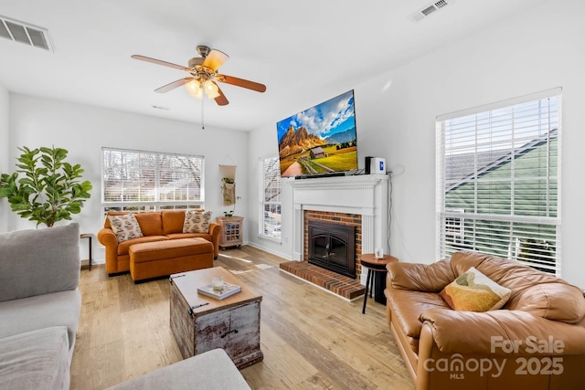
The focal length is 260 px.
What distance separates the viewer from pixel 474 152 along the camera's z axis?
2529mm

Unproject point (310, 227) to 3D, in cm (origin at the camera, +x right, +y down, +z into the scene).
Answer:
(29, 54, 431)

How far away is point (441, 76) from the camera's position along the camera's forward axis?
2.72 meters

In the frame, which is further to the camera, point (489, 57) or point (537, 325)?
point (489, 57)

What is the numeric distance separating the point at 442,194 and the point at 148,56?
3506 mm

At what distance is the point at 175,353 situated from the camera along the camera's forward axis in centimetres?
205

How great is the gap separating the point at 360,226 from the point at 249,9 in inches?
106

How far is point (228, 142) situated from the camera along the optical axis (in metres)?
6.01

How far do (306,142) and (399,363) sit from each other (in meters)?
2.80

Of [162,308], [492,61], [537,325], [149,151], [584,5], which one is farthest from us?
[149,151]

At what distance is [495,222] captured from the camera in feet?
7.90

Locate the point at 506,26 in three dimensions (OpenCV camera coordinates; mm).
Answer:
(1860, -1468, 2262)

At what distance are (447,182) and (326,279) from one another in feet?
6.14

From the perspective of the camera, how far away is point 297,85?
143 inches

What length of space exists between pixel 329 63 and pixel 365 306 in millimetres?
2726

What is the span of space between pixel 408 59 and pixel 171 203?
15.7 feet

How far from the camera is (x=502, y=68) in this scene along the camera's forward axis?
7.55ft

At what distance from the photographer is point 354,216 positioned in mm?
3590

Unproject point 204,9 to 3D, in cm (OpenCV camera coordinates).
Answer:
(-72, -152, 213)

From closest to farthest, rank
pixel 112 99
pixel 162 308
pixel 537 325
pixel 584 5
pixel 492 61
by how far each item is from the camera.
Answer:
pixel 537 325, pixel 584 5, pixel 492 61, pixel 162 308, pixel 112 99

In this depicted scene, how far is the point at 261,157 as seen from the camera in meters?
5.71

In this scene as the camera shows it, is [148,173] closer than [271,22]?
No
